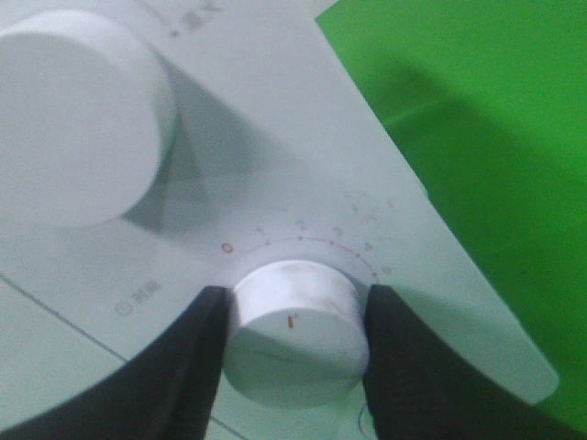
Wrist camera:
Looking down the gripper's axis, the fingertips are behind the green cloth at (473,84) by 0.284m.
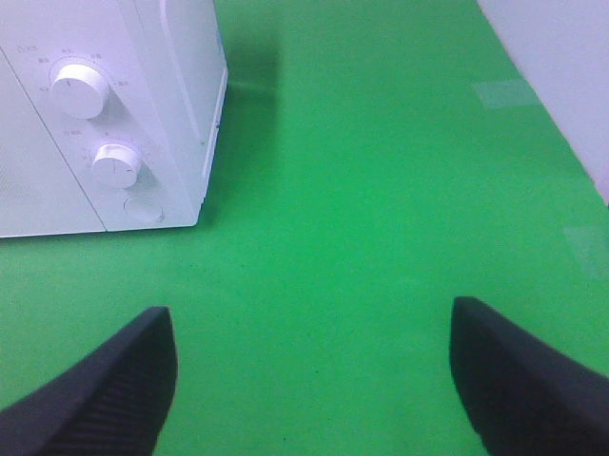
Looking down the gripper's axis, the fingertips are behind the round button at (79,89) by 0.255m.
